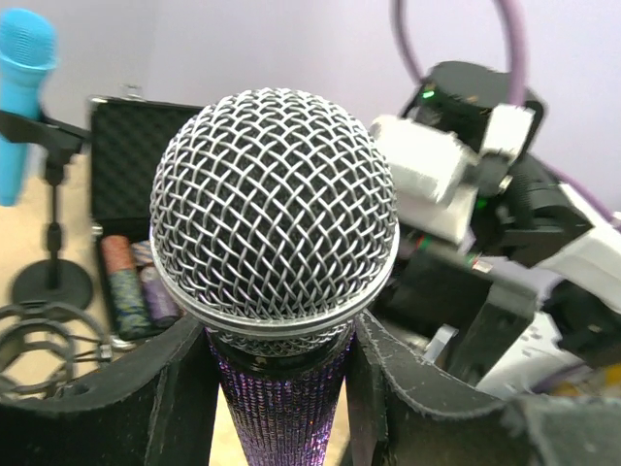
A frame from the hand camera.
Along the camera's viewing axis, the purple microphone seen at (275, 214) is 2.6 inches out.
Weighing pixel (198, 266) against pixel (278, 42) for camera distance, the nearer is pixel (198, 266).
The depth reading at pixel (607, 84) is 22.5 inches.
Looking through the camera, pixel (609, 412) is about 1.3 inches away.
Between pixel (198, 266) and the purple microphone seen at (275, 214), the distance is 0.6 inches.
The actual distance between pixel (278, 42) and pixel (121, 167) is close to 13.8 inches.
